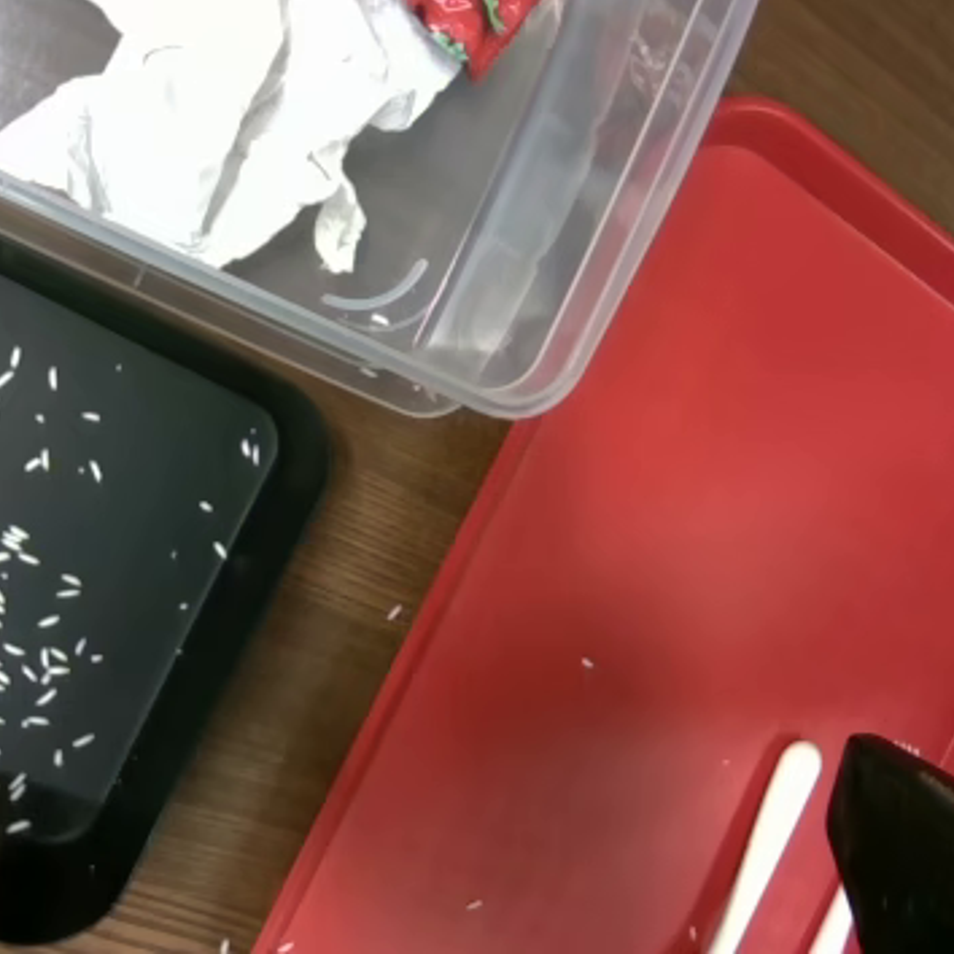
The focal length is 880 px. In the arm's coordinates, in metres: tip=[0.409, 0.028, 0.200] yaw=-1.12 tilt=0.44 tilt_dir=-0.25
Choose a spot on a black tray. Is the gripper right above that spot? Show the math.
Black tray: pixel (211, 437)
Spot straight below the gripper: (229, 496)
Offset right in the picture ≈ -0.006 m
Offset up in the picture ≈ 0.021 m
Picture right, in the arm's axes = (cos(yaw), sin(yaw)) = (cos(-1.12), sin(-1.12)) = (0.436, -0.900)
Picture up, in the arm's axes = (-sin(yaw), cos(yaw)) = (0.900, 0.436)
Move = offset right * picture right + offset up * picture up = -0.006 * (0.436, -0.900) + 0.021 * (0.900, 0.436) = (0.016, 0.015) m
Goal = tip + move = (0.409, 0.028) + (0.016, 0.015) = (0.425, 0.043) m
Length of the move = sqrt(0.016^2 + 0.015^2) = 0.022 m
Lined up (within 0.02 m)? 0.022 >= 0.02, so no
